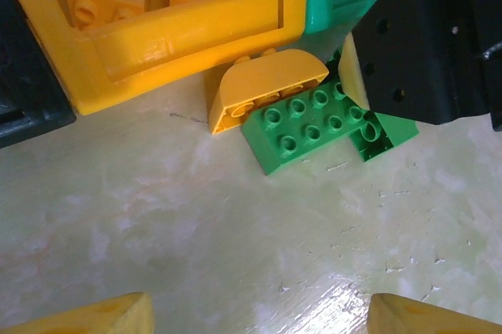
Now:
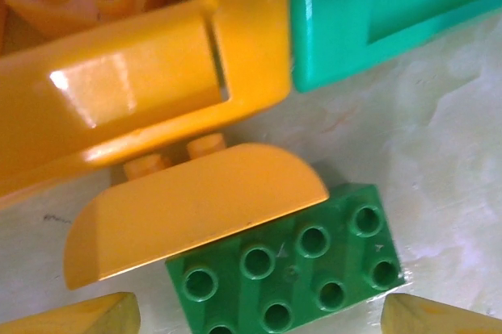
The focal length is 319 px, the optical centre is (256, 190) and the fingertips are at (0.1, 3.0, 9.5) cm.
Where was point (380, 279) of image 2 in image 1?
[355, 116]
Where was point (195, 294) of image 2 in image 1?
[272, 121]
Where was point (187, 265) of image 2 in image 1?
[264, 110]
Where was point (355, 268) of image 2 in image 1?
[342, 111]
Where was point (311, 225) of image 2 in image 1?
[318, 90]
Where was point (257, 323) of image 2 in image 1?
[304, 138]
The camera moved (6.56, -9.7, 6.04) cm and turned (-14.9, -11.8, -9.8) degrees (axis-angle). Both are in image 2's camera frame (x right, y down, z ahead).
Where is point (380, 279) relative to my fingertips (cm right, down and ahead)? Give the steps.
Match in image 1: (355, 116)
Lens distortion: small
Without the rotation = (355, 116) rotated by (14.9, 11.8, 9.8) degrees = (470, 37)
Parallax in y = 37 - 279 = -242 px
Pixels from centre = 37 - 190 = -153 px
Depth = (focal length * move down - pixels from centre * move ahead) / parallax = (319 * (-9.7) - (-153) * 6.04) / (-242) = (-3094.3 - (-924.12)) / (-242) = -2170.18 / (-242) = 9.0 cm
Right of the camera = (x - centre x) * depth / focal length = (380 - 256) * 9.0 / 319 = 3.5 cm
Down from the camera = (y - centre y) * depth / focal length = (279 - 190) * 9.0 / 319 = 2.5 cm
From the fingertips = (right, down, depth) - fingertips = (3.5, 2.5, 9.0) - (0.1, 3.0, 9.5) = (3.4, -0.5, -0.5) cm
If I closed now, would that point be between the fingertips? maybe
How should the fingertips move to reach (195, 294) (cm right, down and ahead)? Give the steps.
Match in image 1: (272, 121)
Lens distortion: small
Without the rotation = (272, 121) rotated by (14.9, 11.8, 9.8) degrees = (366, 33)
Parallax in y = 33 - 294 = -261 px
Pixels from centre = 33 - 190 = -157 px
Depth = (focal length * move down - pixels from centre * move ahead) / parallax = (319 * (-9.7) - (-157) * 6.04) / (-261) = (-3094.3 - (-948.28)) / (-261) = -2146.02 / (-261) = 8.2 cm
Right of the camera = (x - centre x) * depth / focal length = (195 - 256) * 8.2 / 319 = -1.6 cm
Down from the camera = (y - centre y) * depth / focal length = (294 - 190) * 8.2 / 319 = 2.7 cm
From the fingertips = (right, down, depth) - fingertips = (-1.6, 2.7, 8.2) - (0.1, 3.0, 9.5) = (-1.7, -0.3, -1.3) cm
If I closed now, would that point be between the fingertips? yes
